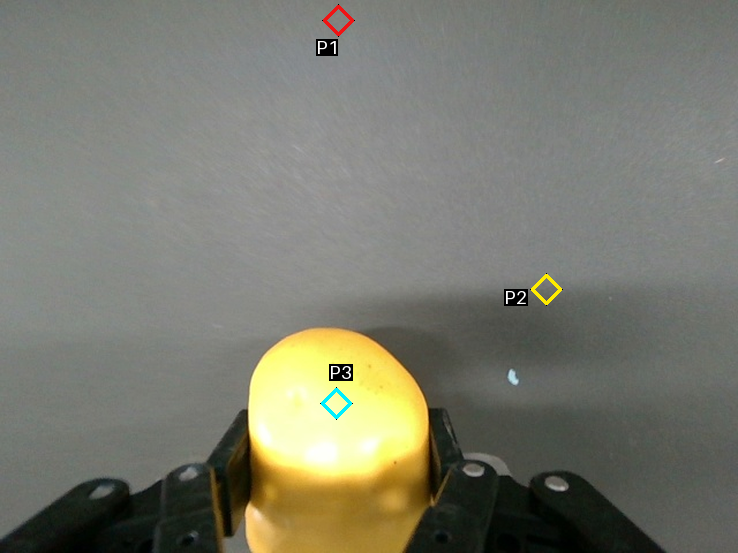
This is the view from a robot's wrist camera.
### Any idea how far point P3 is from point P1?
155mm

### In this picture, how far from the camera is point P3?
138mm

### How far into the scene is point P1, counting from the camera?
186mm

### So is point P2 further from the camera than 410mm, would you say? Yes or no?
No

